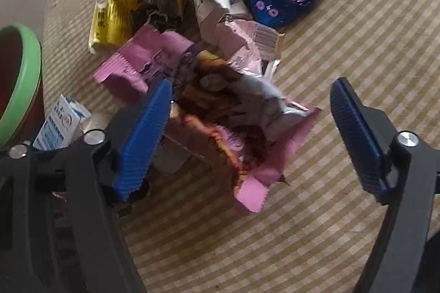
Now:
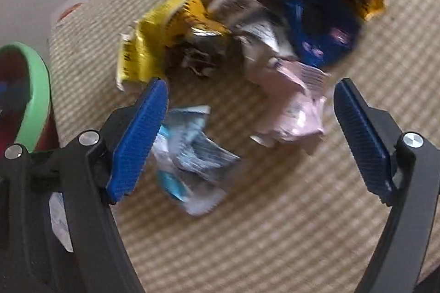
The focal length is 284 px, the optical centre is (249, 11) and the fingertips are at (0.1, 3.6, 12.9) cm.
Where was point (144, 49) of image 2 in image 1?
[114, 15]
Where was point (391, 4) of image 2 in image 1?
out of view
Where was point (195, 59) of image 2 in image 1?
[157, 21]
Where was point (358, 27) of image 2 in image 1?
out of view
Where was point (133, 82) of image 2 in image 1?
[102, 45]
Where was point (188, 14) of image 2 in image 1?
out of view
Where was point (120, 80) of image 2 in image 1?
[92, 43]
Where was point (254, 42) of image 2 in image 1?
[205, 0]
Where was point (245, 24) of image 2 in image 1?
out of view
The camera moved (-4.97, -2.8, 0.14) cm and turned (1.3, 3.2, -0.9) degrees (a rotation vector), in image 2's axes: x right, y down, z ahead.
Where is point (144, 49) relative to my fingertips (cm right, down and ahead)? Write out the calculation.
In image 1: (114, 15)
Lens distortion: too large to triangulate
Depth ~ 24.5 cm
Right of the camera ~ -9.6 cm
Down from the camera ~ 3.5 cm
From the fingertips = (right, down, depth) - fingertips = (-9.6, 3.5, 24.5) - (0.1, 3.6, 12.9) = (-9.7, -0.1, 11.6) cm
Between the fingers? no
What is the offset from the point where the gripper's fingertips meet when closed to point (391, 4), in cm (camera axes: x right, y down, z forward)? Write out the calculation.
In image 1: out of view, so can't triangulate
Depth ~ 24.5 cm
Right of the camera ~ 13.6 cm
Down from the camera ~ -0.7 cm
From the fingertips = (right, down, depth) - fingertips = (13.6, -0.7, 24.5) - (0.1, 3.6, 12.9) = (13.5, -4.3, 11.6) cm
Between the fingers? no
